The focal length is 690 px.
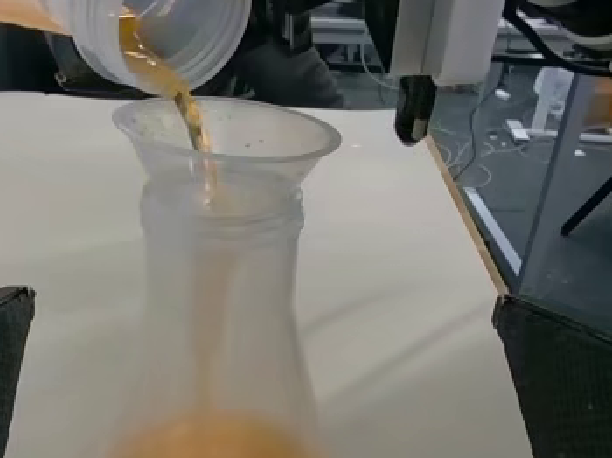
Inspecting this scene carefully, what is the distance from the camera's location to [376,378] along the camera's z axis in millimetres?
316

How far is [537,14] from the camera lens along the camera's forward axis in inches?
12.62

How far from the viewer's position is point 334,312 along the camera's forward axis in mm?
363

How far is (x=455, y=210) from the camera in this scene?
0.503m

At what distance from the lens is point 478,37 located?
162 millimetres

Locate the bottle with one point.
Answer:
(215, 427)

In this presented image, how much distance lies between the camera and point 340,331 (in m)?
0.348

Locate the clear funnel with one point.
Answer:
(224, 149)

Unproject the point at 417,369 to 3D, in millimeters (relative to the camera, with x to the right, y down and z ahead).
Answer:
(51, 66, 326)

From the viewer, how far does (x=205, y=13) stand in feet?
0.591

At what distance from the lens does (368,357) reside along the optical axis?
1.084 feet

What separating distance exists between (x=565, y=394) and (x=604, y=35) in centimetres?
28.1

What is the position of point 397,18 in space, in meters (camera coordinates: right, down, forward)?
(0.020, -0.048, 0.163)
